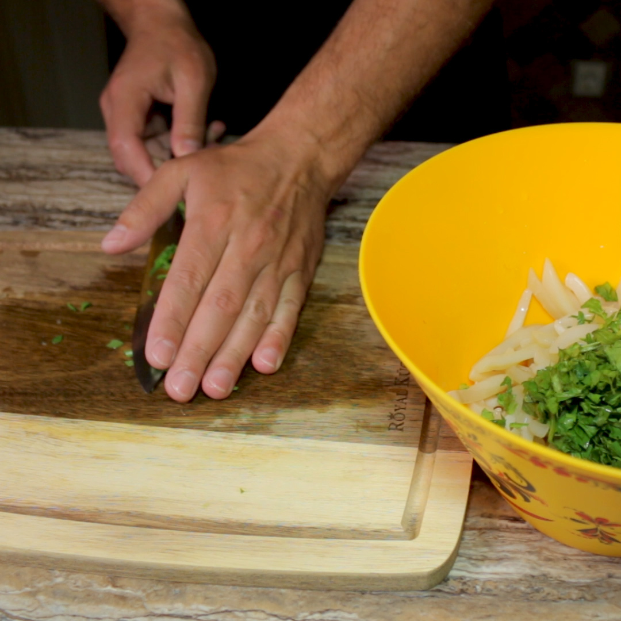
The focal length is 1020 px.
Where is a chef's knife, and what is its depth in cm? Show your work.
Location: (152, 294)
Endpoints: (143, 389), (179, 203)
Size in pixels = √((179 − 143)² + (389 − 203)²) = 189 px
Physical size ≈ 12.5 cm
Distance = focal length × physical size ÷ size in pixels = 1020 × 12.5 ÷ 189 = 67.5 cm
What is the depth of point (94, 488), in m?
0.557
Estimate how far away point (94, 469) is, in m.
0.566
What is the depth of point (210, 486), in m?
0.556
